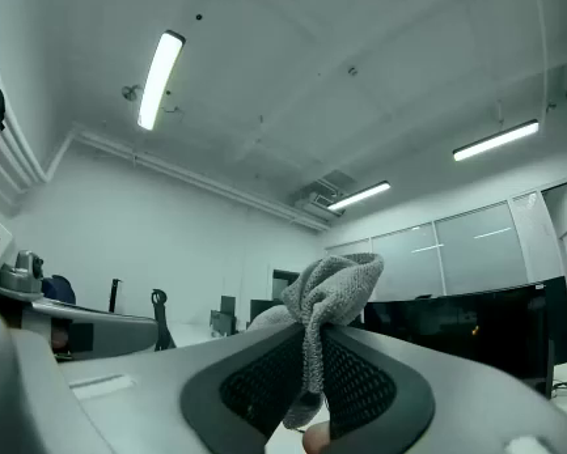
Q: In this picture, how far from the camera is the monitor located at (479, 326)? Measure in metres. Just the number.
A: 0.37
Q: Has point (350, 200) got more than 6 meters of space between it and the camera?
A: no
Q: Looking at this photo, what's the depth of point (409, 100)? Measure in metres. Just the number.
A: 2.07
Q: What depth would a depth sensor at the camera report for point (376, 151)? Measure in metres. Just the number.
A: 3.12
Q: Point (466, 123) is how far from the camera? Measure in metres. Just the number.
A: 2.10
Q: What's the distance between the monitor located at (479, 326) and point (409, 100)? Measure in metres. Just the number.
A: 2.86
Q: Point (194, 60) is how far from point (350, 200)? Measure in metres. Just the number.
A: 2.88
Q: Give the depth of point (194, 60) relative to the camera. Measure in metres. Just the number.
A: 1.76
